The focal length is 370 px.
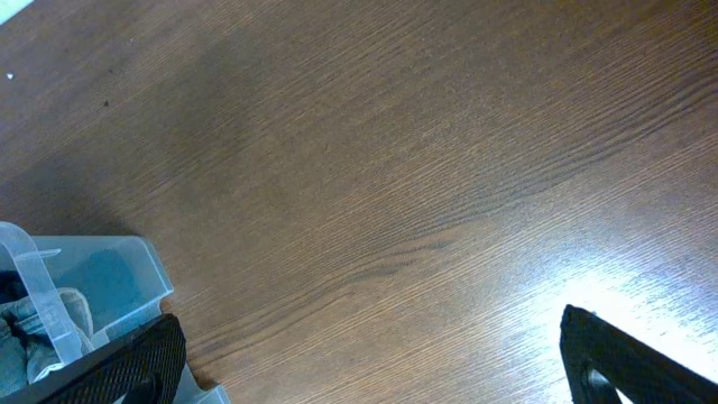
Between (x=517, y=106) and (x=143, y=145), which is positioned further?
(x=143, y=145)

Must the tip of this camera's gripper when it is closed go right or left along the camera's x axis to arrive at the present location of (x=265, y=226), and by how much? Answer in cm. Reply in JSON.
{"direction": "left", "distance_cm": 8.6}

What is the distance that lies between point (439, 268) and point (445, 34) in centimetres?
21.1

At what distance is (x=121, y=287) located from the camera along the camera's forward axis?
332 mm

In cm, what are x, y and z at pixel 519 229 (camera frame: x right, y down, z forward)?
(14.5, 2.5, 31.9)

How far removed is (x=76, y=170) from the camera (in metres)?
0.371

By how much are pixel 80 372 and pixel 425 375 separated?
31.3 cm

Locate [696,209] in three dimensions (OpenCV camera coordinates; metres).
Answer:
(0.285, 0.007, 0.302)

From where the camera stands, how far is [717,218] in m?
0.300

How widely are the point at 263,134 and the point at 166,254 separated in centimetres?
15.4

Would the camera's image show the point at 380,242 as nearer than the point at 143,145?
Yes

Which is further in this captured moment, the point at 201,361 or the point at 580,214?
the point at 201,361

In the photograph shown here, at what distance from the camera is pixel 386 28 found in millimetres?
332

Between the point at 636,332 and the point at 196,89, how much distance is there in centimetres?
45.7

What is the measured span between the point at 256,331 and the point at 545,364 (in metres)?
0.265

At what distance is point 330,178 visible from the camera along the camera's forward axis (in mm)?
339

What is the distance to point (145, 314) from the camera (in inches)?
13.85

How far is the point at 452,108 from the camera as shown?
32.6 cm

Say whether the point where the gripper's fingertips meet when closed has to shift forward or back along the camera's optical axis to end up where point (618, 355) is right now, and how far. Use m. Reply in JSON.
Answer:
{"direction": "back", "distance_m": 0.027}

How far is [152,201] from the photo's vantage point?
1.186 ft

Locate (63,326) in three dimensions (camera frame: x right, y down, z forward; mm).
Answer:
(-195, 84, 240)

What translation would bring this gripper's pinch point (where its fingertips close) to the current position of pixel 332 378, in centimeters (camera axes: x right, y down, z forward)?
(-2.1, 13.3, 24.6)

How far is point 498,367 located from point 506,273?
0.278ft

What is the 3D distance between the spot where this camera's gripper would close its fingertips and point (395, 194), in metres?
0.244

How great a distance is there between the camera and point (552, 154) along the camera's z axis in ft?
1.035
